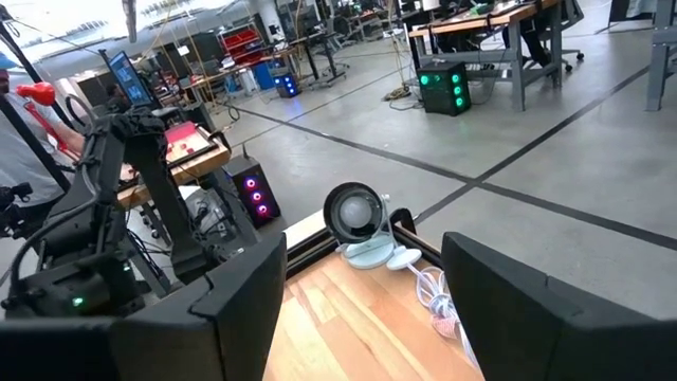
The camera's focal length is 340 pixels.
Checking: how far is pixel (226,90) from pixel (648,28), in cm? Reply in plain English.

Measured in 3D, the distance from pixel (226,90) to pixel (648,28) is 628 centimeters.

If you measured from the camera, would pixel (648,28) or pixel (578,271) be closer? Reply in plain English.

When pixel (648,28) and pixel (578,271) are compared by distance to the camera, the closer is pixel (578,271).

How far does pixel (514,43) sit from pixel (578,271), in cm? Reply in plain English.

A string stretched from pixel (578,271) to pixel (514,43) would measure 222 centimeters.

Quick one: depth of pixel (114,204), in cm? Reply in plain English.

Pixel (114,204) is at a depth of 43 centimeters.

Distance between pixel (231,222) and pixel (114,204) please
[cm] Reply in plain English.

The vector from pixel (231,222) to pixel (114,204) has a length of 201 centimeters.

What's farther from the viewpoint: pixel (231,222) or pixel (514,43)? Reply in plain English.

Comparing pixel (514,43) and pixel (231,222), the more distant object is pixel (514,43).

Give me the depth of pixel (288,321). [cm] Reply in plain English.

The range from the camera to pixel (288,321) is 64 centimeters.

